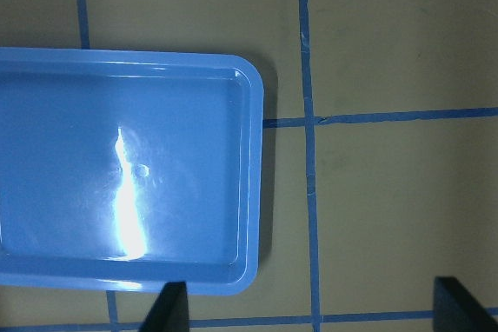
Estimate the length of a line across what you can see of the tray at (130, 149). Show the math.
Physical size ≈ 26.4 cm
Opposite edges: (123, 289), (131, 51)
Size in the image = √((131 - 123)² + (289 - 51)²) = 238 px
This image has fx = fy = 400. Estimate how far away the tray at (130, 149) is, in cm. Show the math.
Depth = focal length · physical size / size in the image = 400 · 26.4 / 238 = 44.4 cm
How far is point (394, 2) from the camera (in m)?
0.438
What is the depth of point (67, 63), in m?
0.429
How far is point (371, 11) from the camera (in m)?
0.440
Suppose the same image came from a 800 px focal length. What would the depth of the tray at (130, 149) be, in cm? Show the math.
Depth = focal length · physical size / size in the image = 800 · 26.4 / 238 = 88.7 cm
